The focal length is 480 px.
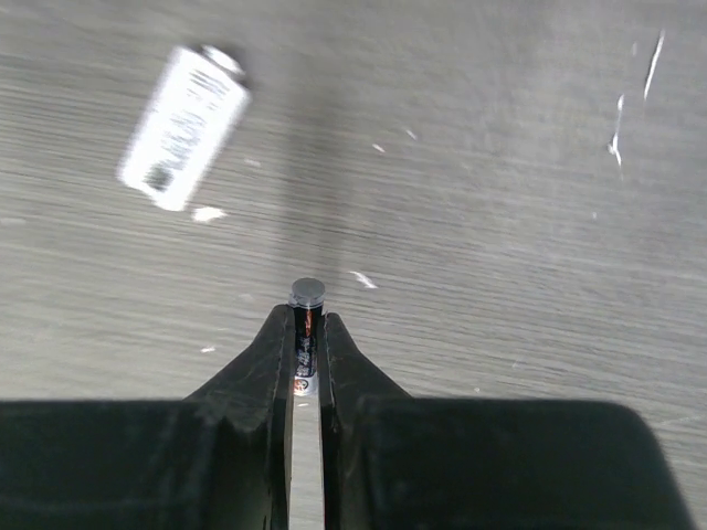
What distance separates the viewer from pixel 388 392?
8.4 cm

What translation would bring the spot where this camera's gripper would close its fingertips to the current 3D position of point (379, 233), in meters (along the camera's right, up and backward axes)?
(0.024, 0.029, -0.029)

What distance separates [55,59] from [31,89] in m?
0.015

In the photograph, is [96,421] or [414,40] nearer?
[96,421]

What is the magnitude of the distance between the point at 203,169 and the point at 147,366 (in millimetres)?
98

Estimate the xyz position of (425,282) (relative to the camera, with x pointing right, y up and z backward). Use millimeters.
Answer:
(27, -7, -186)

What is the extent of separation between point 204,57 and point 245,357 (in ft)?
0.335

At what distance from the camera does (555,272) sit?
182mm

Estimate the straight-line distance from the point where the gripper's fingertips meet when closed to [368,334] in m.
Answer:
0.053

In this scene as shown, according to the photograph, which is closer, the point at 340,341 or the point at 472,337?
the point at 340,341

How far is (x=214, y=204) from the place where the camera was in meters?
0.175

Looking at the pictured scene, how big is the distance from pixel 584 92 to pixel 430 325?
97 millimetres

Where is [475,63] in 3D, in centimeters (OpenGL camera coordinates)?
(3.8, 6.3, -15.2)

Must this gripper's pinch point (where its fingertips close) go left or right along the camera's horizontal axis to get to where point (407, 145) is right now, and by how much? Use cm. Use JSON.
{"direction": "right", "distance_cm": 3.2}

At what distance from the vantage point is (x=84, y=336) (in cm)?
20.4

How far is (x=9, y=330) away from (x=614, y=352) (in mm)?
260

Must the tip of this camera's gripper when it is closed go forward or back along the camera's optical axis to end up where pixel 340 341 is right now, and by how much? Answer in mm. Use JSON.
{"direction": "back", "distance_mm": 37}

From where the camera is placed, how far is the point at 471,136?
0.161 m

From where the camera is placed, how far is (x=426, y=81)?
0.155 meters

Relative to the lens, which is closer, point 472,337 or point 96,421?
point 96,421

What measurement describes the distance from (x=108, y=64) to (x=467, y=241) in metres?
0.139

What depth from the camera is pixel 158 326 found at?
20.0 centimetres

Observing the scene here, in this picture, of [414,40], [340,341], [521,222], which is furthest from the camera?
[521,222]

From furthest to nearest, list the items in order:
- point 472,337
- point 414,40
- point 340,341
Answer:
point 472,337 > point 414,40 > point 340,341

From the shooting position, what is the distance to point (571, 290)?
18.5 cm

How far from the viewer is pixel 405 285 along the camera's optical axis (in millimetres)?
187

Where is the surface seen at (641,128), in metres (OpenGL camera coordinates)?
(0.092, 0.044, -0.159)
